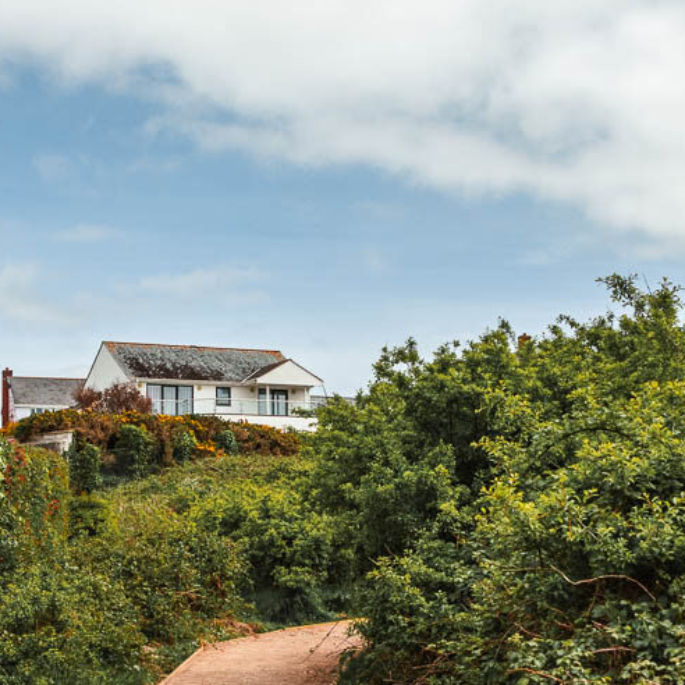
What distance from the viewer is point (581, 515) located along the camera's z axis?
244 inches

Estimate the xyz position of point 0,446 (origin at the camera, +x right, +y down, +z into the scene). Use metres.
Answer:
(-4.34, 1.31, 13.07)

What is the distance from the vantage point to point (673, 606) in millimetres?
5538

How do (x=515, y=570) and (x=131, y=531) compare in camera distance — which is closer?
(x=515, y=570)

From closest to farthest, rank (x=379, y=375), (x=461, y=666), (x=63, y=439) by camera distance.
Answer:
1. (x=461, y=666)
2. (x=379, y=375)
3. (x=63, y=439)

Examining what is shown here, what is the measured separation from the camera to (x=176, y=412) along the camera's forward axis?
191 feet

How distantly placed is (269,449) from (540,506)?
36.4 meters

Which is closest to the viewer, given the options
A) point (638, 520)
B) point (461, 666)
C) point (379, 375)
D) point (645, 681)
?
point (645, 681)

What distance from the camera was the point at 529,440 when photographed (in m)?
9.83

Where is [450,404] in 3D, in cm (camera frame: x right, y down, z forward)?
(110, 65, 1101)

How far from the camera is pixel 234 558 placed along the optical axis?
1661 centimetres

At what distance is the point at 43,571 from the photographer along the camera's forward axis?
1160 centimetres

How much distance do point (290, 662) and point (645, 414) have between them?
6524 mm

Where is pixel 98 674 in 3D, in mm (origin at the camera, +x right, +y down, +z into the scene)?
(-2487, 3387, 10388)

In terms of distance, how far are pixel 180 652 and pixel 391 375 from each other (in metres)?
4.58

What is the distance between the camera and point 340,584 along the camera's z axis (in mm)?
18098

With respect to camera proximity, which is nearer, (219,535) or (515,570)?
(515,570)

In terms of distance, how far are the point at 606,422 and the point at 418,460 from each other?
242 cm

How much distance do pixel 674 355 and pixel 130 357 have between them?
49600mm

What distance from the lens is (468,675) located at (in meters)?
6.87

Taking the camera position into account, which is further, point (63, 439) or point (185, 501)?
point (63, 439)

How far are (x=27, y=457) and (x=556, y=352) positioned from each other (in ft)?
24.0

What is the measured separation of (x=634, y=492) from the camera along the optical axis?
6457 mm
